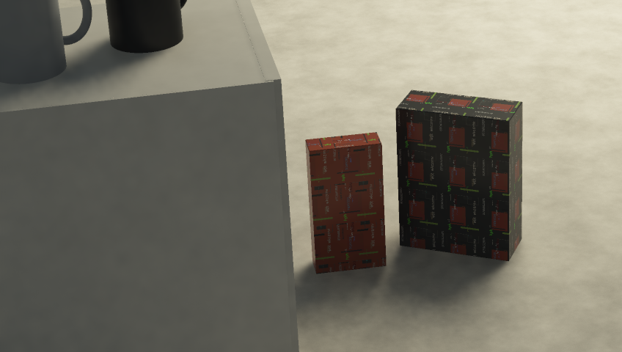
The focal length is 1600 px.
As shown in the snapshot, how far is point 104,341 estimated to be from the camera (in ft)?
5.725

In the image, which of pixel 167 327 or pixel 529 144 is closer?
pixel 167 327

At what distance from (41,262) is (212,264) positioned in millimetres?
182

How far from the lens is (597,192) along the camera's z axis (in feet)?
7.720

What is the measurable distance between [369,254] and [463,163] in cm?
17.9

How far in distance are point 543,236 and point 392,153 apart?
1.161ft

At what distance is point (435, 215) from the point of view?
2.195 meters

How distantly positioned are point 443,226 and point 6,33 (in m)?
0.769

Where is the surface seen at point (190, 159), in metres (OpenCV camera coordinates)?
(-0.126, -0.017, 1.668)

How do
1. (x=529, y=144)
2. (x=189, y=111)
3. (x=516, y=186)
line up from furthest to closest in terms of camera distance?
(x=529, y=144), (x=516, y=186), (x=189, y=111)

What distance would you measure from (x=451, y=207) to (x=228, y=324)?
1.703 ft

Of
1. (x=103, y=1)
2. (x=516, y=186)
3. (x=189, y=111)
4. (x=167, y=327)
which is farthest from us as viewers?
(x=103, y=1)

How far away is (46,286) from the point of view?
170.5cm

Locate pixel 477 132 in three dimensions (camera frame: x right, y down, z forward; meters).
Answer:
(0.219, -0.058, 2.116)

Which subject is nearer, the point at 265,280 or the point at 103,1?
the point at 265,280

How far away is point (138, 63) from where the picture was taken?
1711mm

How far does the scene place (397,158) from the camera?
2179 mm

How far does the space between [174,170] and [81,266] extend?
0.146m

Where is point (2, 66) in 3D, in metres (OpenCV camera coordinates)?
(-0.322, -0.114, 1.672)

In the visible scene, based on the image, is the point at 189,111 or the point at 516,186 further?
the point at 516,186

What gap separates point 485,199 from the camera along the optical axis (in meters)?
2.154

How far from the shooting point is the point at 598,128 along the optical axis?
255.1cm

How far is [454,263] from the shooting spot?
86.06 inches
